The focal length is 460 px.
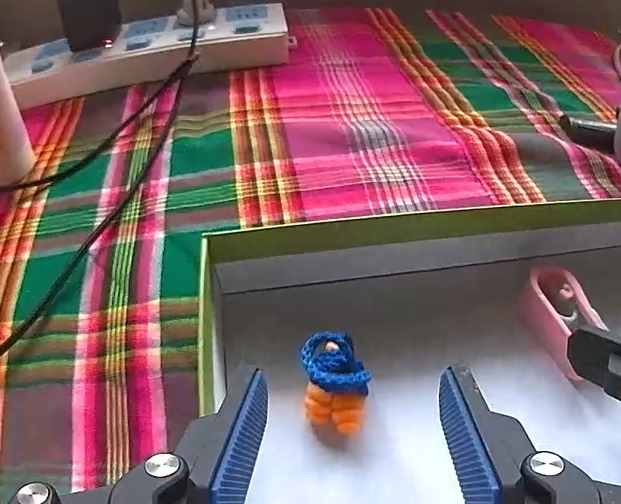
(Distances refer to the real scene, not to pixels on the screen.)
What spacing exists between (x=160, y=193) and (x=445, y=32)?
30.0 cm

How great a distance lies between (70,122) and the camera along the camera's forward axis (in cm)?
27.9

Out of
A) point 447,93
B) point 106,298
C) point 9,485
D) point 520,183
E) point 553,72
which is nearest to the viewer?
point 9,485

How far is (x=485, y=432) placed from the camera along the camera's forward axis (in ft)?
0.27

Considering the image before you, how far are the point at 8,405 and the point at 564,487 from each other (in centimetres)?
19.1

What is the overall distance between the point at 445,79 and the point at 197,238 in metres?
0.22

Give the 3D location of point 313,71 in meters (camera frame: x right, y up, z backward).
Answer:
(0.001, 0.130, -0.308)

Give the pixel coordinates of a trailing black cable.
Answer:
(7, 270)

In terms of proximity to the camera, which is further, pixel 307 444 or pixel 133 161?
pixel 133 161

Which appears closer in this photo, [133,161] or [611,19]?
[133,161]

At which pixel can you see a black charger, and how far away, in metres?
[88, 1], 0.272 metres

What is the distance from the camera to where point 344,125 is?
0.855ft

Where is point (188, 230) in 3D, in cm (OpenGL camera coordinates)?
(-5.7, 1.0, -20.6)

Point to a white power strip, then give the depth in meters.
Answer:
(161, 49), 0.292 meters

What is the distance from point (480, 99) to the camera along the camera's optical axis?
0.955 ft

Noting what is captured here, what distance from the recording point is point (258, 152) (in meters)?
0.24

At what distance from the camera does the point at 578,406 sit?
0.478 feet

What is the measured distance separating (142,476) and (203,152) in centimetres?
19.8

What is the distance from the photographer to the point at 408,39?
35.4 centimetres

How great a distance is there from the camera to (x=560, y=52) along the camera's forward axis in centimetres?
36.4
